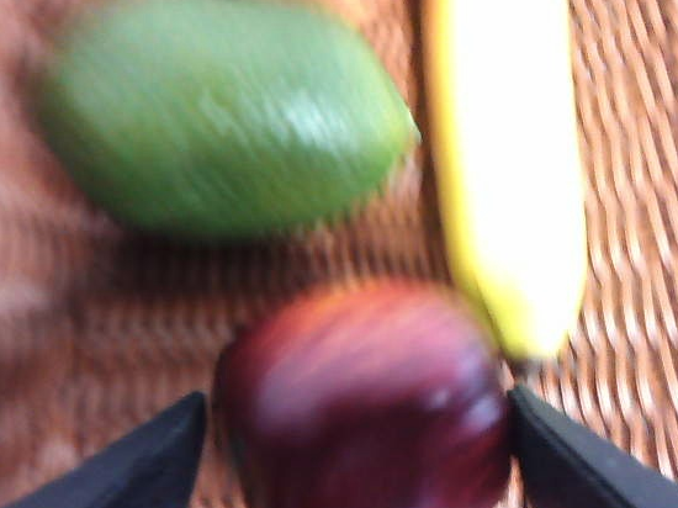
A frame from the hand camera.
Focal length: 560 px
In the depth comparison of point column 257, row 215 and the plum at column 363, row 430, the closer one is the plum at column 363, row 430.
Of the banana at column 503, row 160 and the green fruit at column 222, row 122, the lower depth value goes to the green fruit.
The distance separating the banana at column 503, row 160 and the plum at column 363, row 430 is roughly 84 mm.
